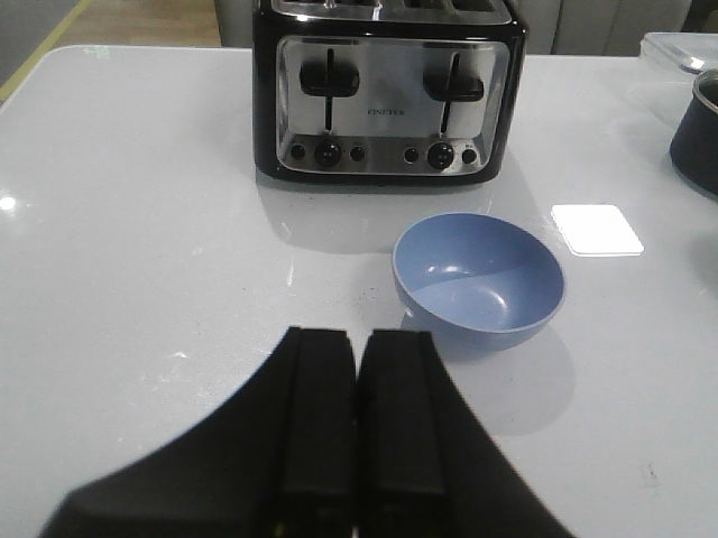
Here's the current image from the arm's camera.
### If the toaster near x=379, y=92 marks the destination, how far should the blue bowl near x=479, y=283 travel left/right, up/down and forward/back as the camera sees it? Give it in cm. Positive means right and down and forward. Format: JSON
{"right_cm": -9, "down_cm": -18, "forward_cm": 4}

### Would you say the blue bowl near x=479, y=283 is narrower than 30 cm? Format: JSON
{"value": true}

